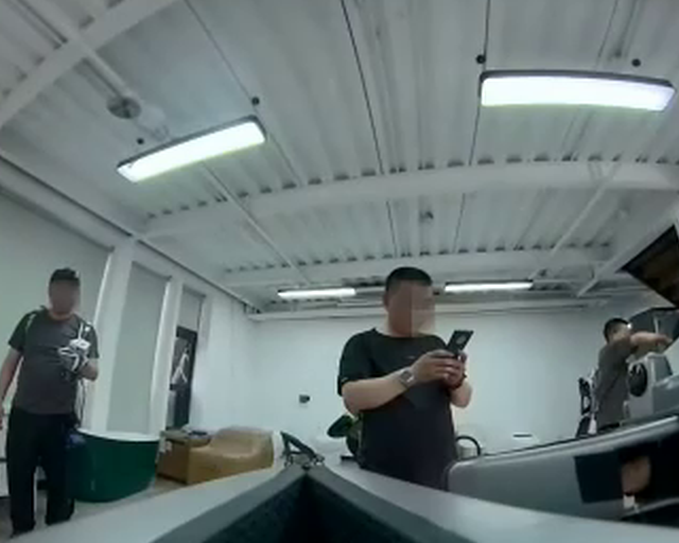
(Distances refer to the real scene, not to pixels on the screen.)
(1) What is the direct line distance between pixel (37,293) and pixel (56,94)?
Solution: 5.6 ft
(2) Camera distance of pixel (56,94)?
Solution: 5.2 ft
(3) what is distance of pixel (406,397) to the camera
Solution: 3.4 ft
(4) Which one's further back, pixel (20,215) or pixel (540,219)?
Solution: pixel (540,219)
